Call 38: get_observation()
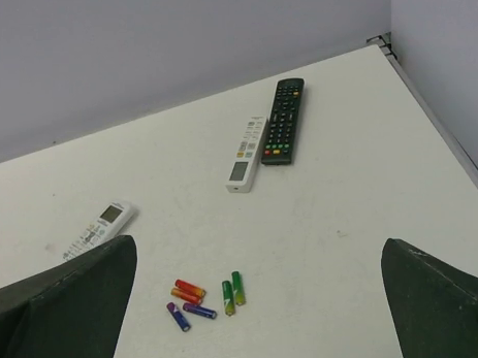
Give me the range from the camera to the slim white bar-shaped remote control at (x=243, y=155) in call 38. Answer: 0.627 m
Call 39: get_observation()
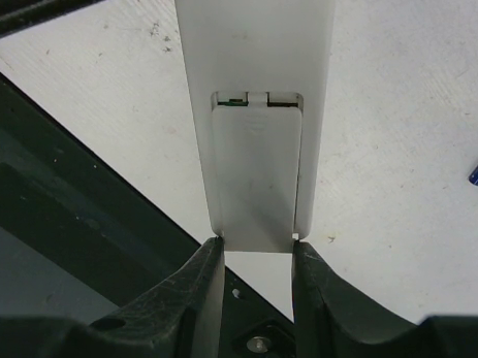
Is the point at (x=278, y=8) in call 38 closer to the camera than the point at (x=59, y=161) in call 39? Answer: no
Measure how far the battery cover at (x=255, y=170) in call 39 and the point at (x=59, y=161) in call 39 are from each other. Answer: 0.298 m
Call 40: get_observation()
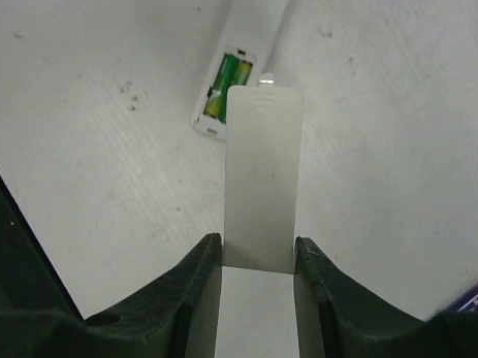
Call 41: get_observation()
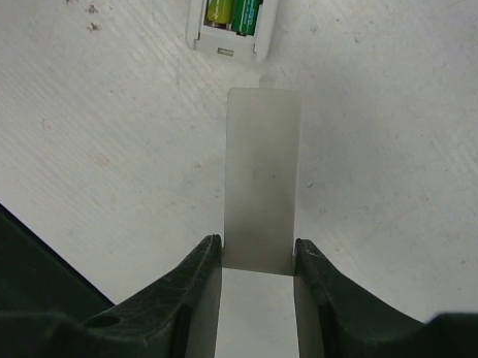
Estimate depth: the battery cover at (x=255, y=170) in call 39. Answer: 0.126 m
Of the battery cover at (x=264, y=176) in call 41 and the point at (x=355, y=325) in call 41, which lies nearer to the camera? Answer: the point at (x=355, y=325) in call 41
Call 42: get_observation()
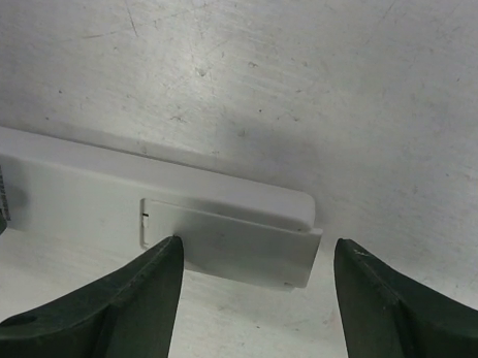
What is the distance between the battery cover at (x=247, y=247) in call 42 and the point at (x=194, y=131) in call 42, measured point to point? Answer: 0.047 m
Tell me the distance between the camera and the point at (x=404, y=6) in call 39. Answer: 0.286 m
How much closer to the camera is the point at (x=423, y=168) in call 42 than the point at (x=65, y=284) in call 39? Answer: 0.316 m
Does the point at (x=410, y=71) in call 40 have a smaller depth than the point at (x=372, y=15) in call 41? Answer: no
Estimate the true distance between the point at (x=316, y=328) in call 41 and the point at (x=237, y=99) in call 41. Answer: 0.074 m
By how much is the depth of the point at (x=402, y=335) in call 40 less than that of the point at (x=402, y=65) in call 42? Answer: 0.087 m
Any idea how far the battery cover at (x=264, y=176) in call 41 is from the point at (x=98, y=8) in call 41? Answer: 0.122 m
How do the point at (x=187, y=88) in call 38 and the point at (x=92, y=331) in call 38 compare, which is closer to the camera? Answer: the point at (x=92, y=331) in call 38
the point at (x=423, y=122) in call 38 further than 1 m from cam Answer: no
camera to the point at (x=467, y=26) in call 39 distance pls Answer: 0.289 m
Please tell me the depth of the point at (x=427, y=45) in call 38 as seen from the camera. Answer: 0.611 m
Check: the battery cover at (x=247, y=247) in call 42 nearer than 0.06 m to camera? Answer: no
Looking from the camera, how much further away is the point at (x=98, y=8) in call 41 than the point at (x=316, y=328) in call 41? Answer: 0.118 m
